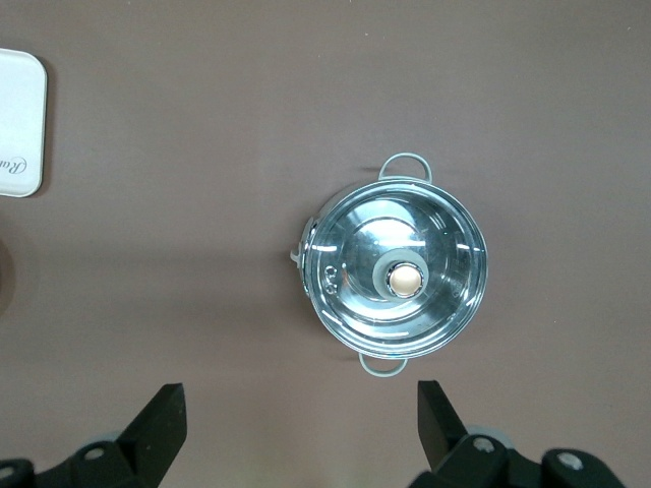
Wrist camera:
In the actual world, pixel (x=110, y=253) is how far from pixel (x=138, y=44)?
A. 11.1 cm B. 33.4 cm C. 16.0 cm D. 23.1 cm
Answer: B
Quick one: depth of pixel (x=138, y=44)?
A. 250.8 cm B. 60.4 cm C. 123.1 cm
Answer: B
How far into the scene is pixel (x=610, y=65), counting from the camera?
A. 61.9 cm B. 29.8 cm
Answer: A
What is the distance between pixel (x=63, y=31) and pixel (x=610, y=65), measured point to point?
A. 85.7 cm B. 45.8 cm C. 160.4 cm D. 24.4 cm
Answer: A
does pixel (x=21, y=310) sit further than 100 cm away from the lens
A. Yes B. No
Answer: B
